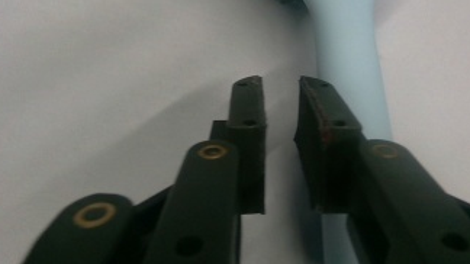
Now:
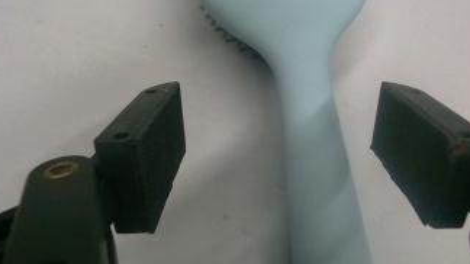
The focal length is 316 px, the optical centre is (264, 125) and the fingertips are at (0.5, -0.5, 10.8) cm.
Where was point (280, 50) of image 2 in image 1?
out of view
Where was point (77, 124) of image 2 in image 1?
[90, 76]
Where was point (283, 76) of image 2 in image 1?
[324, 25]
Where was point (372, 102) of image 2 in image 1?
[405, 55]
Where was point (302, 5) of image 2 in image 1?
out of view
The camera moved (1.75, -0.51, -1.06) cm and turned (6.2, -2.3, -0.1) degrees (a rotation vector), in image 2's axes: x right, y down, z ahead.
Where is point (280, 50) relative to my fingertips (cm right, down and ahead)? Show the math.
Match in image 1: out of view, so can't triangulate
Depth ≈ 11.6 cm
Right of the camera = (x − centre x) × depth / focal length = (280 − 264) × 11.6 / 316 = 0.6 cm
Down from the camera = (y − centre y) × depth / focal length = (50 − 125) × 11.6 / 316 = -2.8 cm
Offset = (right, down, depth) − fingertips = (0.6, -2.8, 11.6) − (0.5, -0.5, 10.8) = (0.1, -2.3, 0.8) cm
Would closing now pinch that exact spot? no
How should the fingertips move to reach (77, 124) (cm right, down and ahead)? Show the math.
Match in image 1: (90, 76)
Lens distortion: small
With the camera's turn undone = (90, 76) rotated by (-6.2, 2.3, 0.1) degrees = (108, 111)
Disparity in x = 108 − 77 = 31 px
Pixels from centre = 108 − 264 = -156 px
Depth = (focal length × move right − pixels from centre × move ahead) / disparity = (316 × 1.75 − (-156) × (-1.06)) / 31 = (553 − 165.36) / 31 = 387.64 / 31 = 12.5 cm
Right of the camera = (x − centre x) × depth / focal length = (77 − 264) × 12.5 / 316 = -7.4 cm
Down from the camera = (y − centre y) × depth / focal length = (124 − 125) × 12.5 / 316 = 0.0 cm
Offset = (right, down, depth) − fingertips = (-7.4, 0.0, 12.5) − (0.5, -0.5, 10.8) = (-7.9, 0.5, 1.7) cm
Would closing now pinch that exact spot? no
